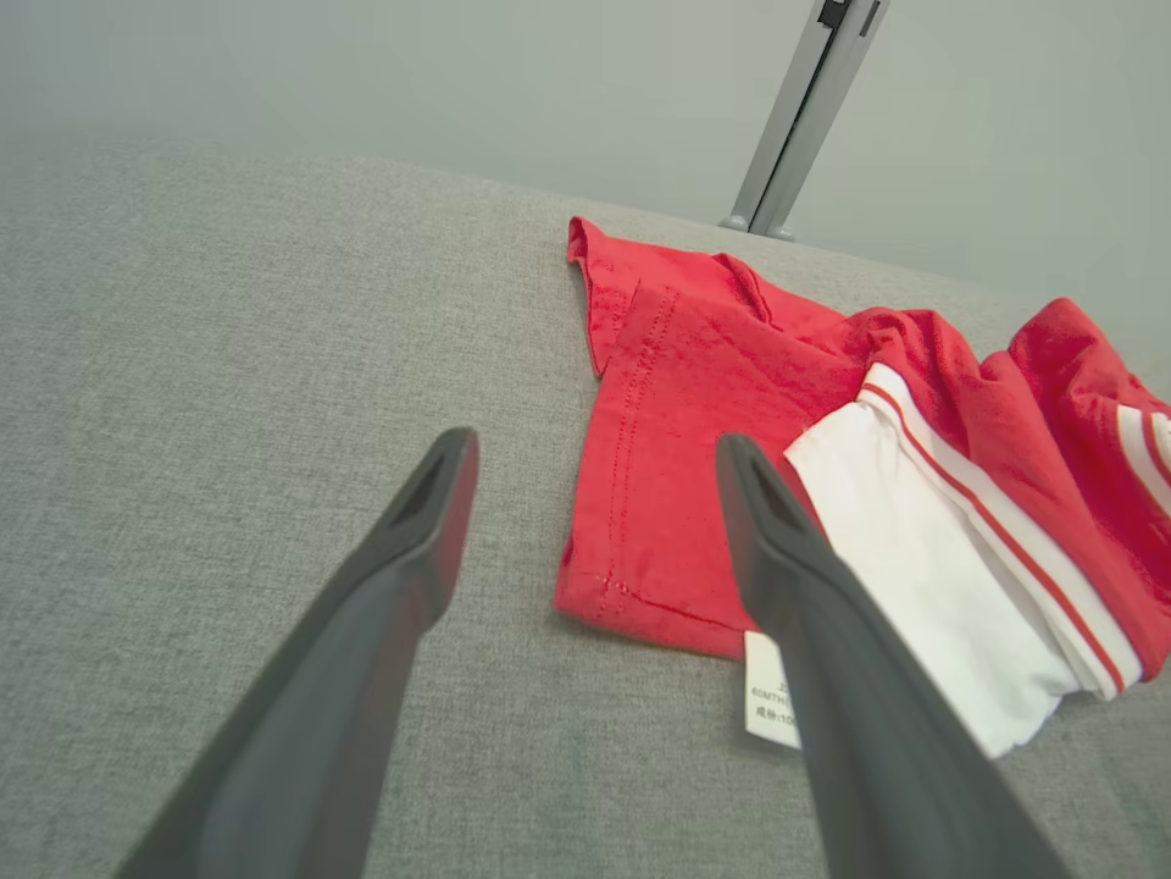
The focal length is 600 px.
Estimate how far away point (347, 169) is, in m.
0.36
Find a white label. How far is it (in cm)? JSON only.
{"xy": [770, 716], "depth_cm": 16.3}
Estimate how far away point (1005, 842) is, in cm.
4.9
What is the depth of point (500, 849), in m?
0.14
